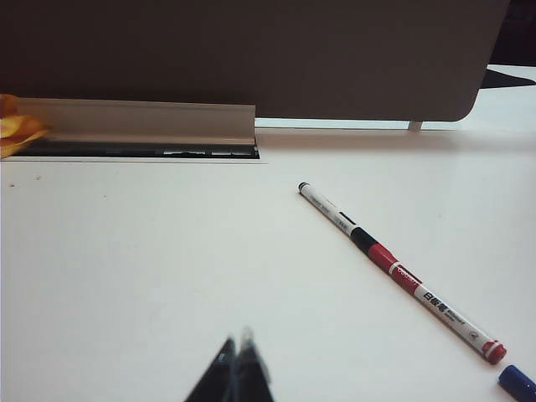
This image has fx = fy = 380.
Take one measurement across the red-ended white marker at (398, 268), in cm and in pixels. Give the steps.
Real size ≈ 28.7 cm
Edge pixels: (300, 184), (501, 358)
Apparent size = √((501 - 300)² + (358 - 184)²) = 266 px
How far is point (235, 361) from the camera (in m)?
0.279
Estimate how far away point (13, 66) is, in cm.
58.5
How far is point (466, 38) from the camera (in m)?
0.648
